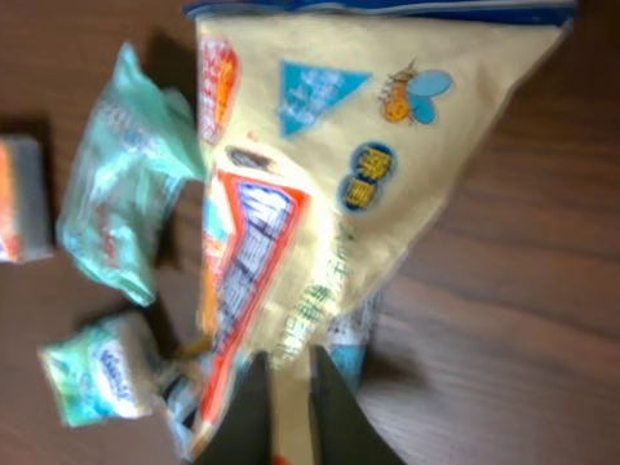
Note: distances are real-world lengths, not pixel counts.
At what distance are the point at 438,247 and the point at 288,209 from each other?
0.082 metres

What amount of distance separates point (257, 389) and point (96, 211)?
0.158 meters

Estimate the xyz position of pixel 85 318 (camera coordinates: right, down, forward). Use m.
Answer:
(-0.146, 0.056, 0.263)

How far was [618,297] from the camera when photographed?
0.538ft

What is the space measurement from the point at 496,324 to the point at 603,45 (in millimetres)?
110

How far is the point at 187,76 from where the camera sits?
20.9 centimetres

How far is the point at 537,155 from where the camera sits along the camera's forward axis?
0.165 m

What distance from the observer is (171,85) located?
0.214 meters

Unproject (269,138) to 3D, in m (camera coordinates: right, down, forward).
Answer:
(-0.013, -0.029, 0.128)

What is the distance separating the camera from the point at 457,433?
192 mm

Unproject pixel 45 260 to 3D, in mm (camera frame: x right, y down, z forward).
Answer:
(-177, 19, 268)

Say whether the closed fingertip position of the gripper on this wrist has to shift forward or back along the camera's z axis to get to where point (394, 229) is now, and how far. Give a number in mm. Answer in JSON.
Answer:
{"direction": "forward", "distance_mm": 33}

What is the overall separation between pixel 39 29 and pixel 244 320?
0.231m

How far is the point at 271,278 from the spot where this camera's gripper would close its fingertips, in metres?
0.043

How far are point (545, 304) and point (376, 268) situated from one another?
0.084m

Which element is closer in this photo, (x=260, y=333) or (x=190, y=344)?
(x=260, y=333)

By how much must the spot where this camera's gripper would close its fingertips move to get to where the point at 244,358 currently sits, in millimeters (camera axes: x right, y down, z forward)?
(-14, 7, 42)

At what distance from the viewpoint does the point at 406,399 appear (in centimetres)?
19.7

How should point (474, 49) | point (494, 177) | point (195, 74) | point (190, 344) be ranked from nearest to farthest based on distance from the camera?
point (474, 49), point (494, 177), point (195, 74), point (190, 344)

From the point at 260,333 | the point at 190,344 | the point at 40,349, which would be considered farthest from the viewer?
the point at 40,349

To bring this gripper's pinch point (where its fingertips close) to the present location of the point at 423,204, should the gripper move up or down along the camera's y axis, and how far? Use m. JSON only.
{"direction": "up", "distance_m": 0.043}

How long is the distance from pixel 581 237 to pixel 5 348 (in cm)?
36.8

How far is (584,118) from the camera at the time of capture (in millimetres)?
158

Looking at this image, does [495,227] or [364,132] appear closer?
[364,132]

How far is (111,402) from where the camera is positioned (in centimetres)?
21.8

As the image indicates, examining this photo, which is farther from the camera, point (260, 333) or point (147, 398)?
point (147, 398)

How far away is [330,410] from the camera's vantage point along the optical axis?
2.76 inches
